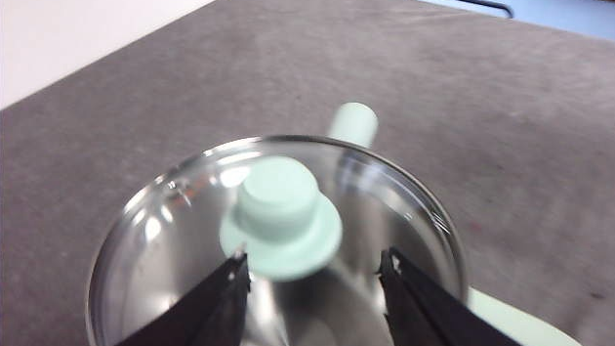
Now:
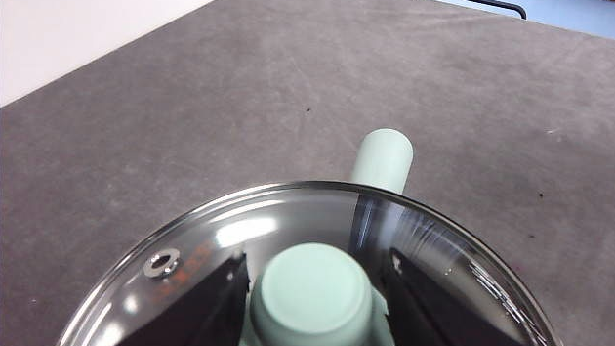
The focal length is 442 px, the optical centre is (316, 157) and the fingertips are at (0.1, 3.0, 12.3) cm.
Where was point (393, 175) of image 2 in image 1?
[359, 139]
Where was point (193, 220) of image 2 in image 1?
[198, 162]
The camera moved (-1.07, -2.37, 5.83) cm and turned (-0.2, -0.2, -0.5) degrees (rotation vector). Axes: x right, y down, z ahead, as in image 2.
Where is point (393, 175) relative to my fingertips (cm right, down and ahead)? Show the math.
Same point in image 1: (359, 139)
Lens distortion: small
Corrected for the turn = (359, 139) rotated by (0.2, 0.2, 0.5) degrees = (361, 138)
Disparity in y = 138 − 175 = -37 px
Pixels from centre = 138 − 157 = -19 px
Depth = (focal length × move down − pixels from centre × move ahead) / disparity = (442 × (-2.37) − (-19) × 5.83) / (-37) = (-1047.54 − (-110.77)) / (-37) = -936.77 / (-37) = 25.3 cm
Right of the camera = (x − centre x) × depth / focal length = (393 − 316) × 25.3 / 442 = 4.4 cm
Down from the camera = (y − centre y) × depth / focal length = (175 − 157) × 25.3 / 442 = 1.0 cm
Offset = (right, down, depth) − fingertips = (4.4, 1.0, 25.3) − (0.1, 3.0, 12.3) = (4.3, -2.0, 13.0) cm
Would the fingertips close on that exact spot? no
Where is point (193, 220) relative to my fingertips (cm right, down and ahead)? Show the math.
Same point in image 1: (198, 162)
Lens distortion: small
Corrected for the turn = (198, 162) rotated by (0.2, 0.2, 0.5) degrees = (200, 159)
Disparity in y = 159 − 220 = -61 px
Pixels from centre = 159 − 157 = 2 px
Depth = (focal length × move down − pixels from centre × move ahead) / disparity = (442 × (-2.37) − 2 × 5.83) / (-61) = (-1047.54 − 11.66) / (-61) = -1059.2 / (-61) = 17.4 cm
Right of the camera = (x − centre x) × depth / focal length = (193 − 316) × 17.4 / 442 = -4.8 cm
Down from the camera = (y − centre y) × depth / focal length = (220 − 157) × 17.4 / 442 = 2.5 cm
Offset = (right, down, depth) − fingertips = (-4.8, 2.5, 17.4) − (0.1, 3.0, 12.3) = (-4.9, -0.5, 5.1) cm
Would the fingertips close on that exact spot? no
